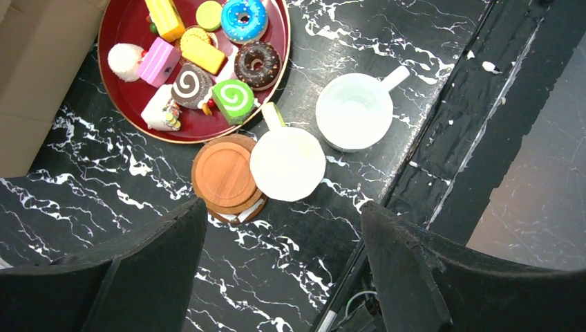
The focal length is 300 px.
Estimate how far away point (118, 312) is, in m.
0.072
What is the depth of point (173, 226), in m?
0.106
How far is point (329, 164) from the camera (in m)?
0.434
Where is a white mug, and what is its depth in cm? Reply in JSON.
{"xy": [354, 102], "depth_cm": 34.4}
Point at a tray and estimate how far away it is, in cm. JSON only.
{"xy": [125, 24], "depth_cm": 47.8}
